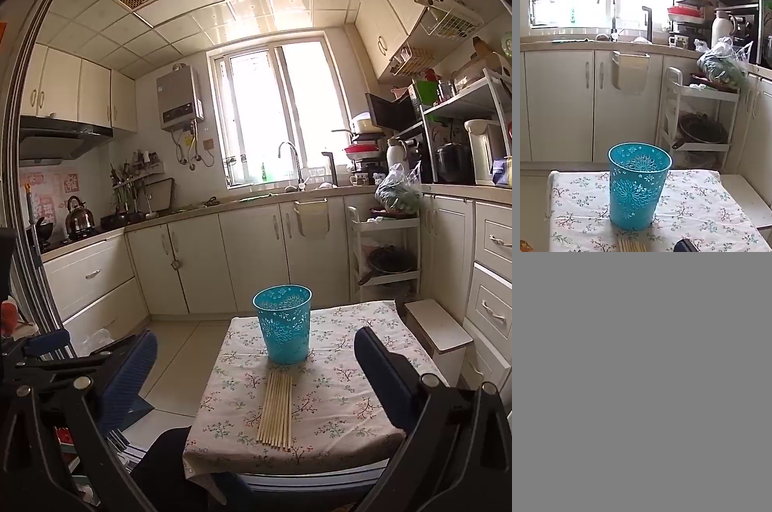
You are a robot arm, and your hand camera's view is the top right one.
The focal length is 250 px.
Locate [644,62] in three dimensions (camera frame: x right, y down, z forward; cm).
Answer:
(0.5, -31.1, 121.9)

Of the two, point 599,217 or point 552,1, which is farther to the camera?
point 552,1

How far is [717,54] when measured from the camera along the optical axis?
1.192 metres

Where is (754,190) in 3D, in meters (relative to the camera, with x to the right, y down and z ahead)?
(0.533, 0.272, 1.091)

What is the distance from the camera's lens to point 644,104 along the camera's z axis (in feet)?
4.700

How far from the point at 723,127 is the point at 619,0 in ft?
3.873

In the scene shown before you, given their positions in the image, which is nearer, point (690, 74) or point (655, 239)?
point (655, 239)

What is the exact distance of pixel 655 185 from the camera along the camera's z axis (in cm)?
48.4

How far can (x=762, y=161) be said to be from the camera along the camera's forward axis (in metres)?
1.087

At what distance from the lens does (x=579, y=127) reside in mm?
1399

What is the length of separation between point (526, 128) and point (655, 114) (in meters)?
0.756

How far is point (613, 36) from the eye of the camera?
5.293 feet

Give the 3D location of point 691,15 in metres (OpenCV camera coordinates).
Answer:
(0.333, -0.713, 1.504)

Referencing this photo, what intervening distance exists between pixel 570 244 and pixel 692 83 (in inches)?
36.65

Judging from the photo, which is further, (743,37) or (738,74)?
(743,37)

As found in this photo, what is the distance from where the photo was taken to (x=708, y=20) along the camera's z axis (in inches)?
61.11

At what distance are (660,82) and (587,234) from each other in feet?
3.463

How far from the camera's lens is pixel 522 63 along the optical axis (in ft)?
3.935

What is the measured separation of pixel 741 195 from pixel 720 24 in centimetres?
96.8

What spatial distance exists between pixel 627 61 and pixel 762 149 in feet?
2.486

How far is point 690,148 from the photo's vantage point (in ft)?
4.202

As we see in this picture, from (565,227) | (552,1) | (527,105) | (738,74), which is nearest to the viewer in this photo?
(565,227)

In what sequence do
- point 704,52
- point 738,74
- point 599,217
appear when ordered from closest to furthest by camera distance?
point 599,217
point 738,74
point 704,52
